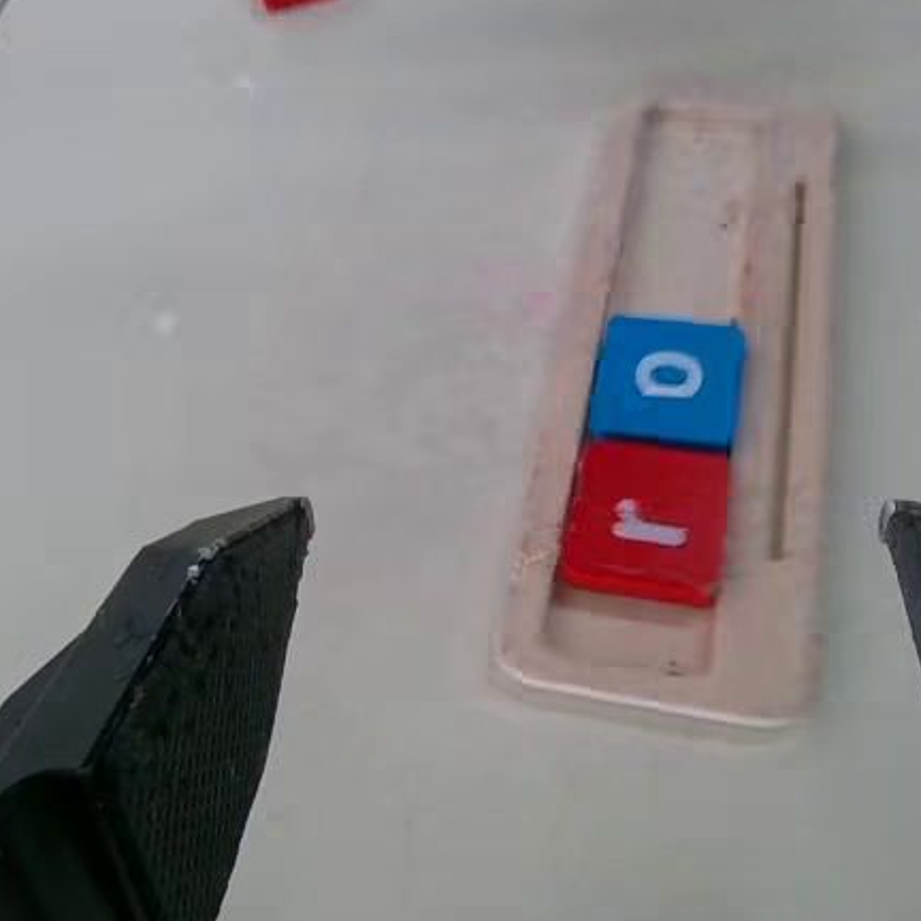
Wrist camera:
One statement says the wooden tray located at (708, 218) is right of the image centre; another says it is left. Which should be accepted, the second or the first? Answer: the first
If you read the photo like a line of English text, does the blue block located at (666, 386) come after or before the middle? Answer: after
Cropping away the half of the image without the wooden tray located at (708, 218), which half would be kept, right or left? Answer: right
